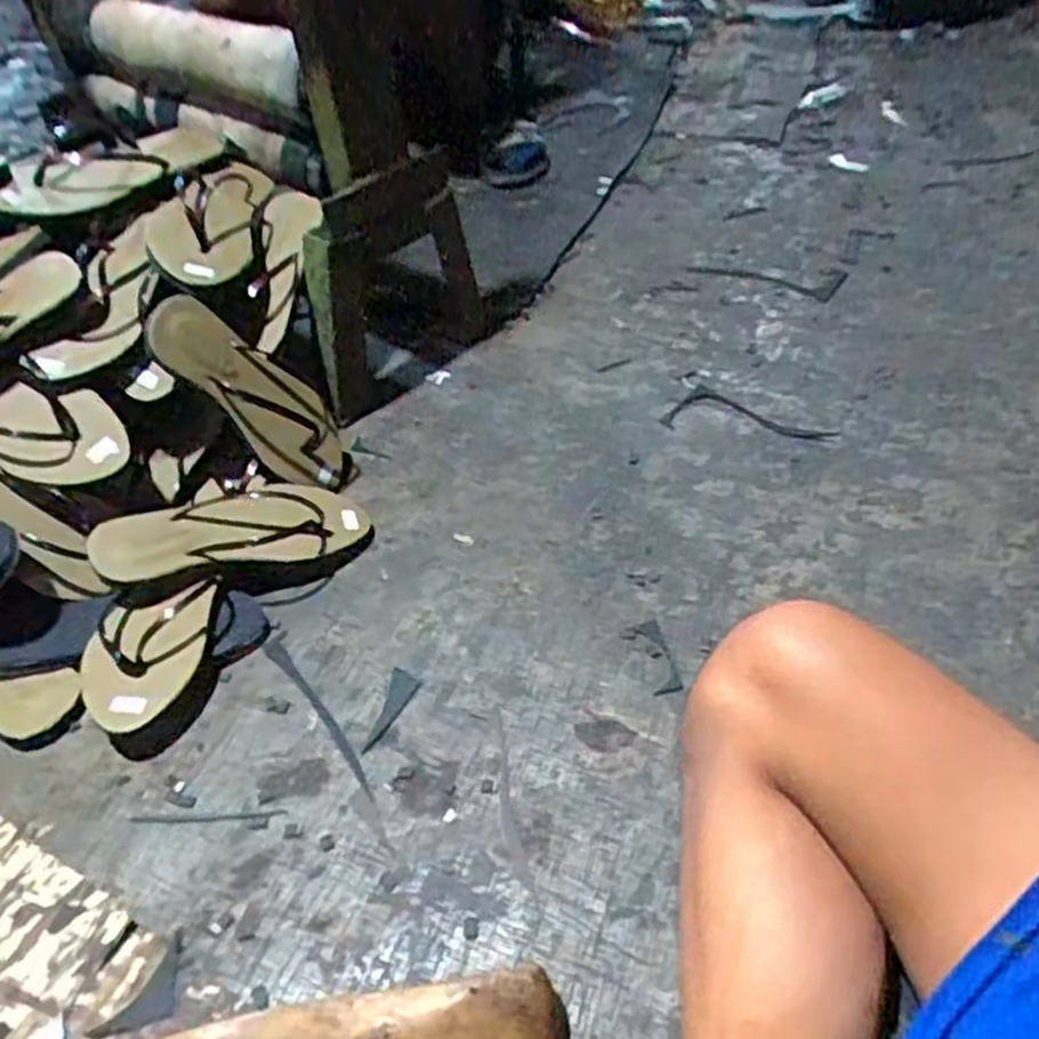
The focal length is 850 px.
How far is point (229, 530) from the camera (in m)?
0.77
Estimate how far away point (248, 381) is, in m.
0.82
